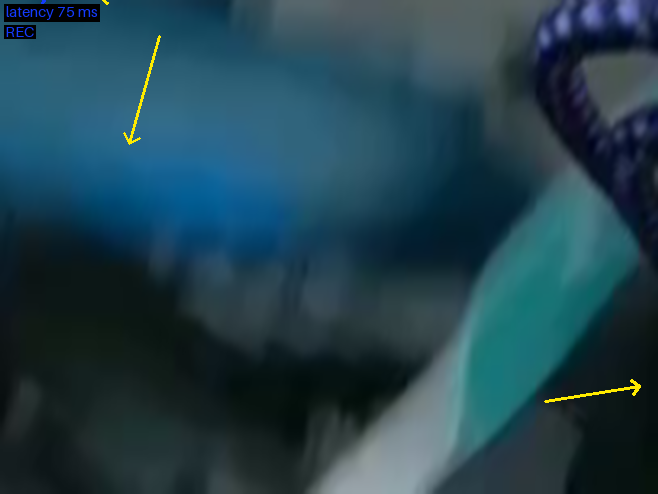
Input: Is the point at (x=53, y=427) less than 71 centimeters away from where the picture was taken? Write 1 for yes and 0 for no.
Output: 1
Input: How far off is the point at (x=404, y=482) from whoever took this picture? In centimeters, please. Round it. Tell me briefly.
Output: The camera is 24 centimeters from the point at (x=404, y=482).
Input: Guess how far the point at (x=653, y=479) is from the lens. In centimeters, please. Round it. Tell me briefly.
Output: It's about 6 centimeters away.
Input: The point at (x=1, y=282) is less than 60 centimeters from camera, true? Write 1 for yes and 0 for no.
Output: 1
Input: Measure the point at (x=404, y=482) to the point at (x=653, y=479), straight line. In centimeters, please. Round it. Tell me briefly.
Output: Close to 18 centimeters.
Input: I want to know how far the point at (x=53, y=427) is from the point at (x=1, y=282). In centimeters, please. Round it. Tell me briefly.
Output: Somewhere around 7 centimeters.
